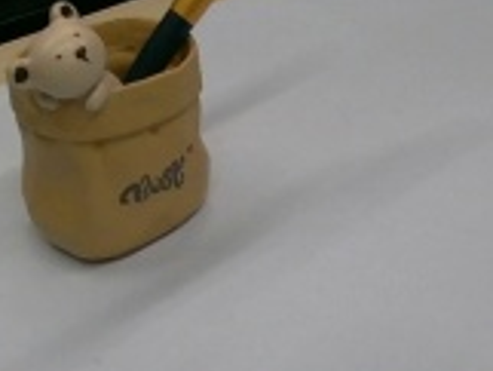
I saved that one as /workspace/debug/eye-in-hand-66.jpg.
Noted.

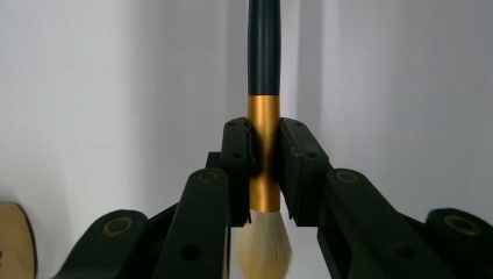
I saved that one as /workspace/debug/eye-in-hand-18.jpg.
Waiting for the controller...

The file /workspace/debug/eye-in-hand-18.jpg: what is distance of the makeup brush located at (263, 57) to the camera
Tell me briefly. 8.5 cm from the camera.
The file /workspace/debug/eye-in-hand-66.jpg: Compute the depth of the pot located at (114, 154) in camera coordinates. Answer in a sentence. I'd estimate 25.8 cm.
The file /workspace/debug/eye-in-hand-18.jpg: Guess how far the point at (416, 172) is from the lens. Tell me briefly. 14.9 cm, roughly.
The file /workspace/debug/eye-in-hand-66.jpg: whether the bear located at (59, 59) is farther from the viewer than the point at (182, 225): no
